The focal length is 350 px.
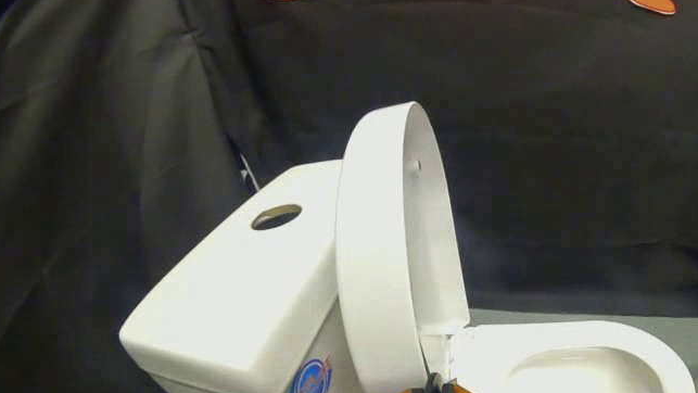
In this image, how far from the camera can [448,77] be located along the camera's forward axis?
87.2 centimetres

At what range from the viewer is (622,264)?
3.359 ft

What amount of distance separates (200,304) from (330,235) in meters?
0.125

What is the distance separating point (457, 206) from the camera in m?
1.098

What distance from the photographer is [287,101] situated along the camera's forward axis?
1055 millimetres

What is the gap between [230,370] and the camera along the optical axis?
161 millimetres

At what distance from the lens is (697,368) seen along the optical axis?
0.680 metres

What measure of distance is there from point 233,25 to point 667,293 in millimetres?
2097

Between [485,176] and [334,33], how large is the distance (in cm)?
67.0

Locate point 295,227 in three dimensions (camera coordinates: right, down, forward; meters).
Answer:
(-0.049, 0.031, 0.317)

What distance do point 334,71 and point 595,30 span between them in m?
0.736

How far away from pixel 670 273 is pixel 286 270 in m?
1.549

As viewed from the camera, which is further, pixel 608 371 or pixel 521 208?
pixel 521 208

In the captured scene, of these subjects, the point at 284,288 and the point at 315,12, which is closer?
the point at 284,288

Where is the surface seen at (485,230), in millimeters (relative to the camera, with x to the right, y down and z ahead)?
(463, 128, 1122)

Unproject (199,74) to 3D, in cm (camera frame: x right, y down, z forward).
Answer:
(-48.3, -44.1, 94.4)

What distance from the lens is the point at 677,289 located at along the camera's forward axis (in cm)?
96.6

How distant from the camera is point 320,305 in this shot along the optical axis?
9.30 inches

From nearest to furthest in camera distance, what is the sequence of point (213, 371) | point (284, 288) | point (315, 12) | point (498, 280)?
point (213, 371) < point (284, 288) < point (315, 12) < point (498, 280)

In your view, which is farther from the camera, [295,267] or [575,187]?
[575,187]

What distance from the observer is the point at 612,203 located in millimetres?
910

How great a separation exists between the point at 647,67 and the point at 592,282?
3.279 feet

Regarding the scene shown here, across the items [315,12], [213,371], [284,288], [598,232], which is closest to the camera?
[213,371]
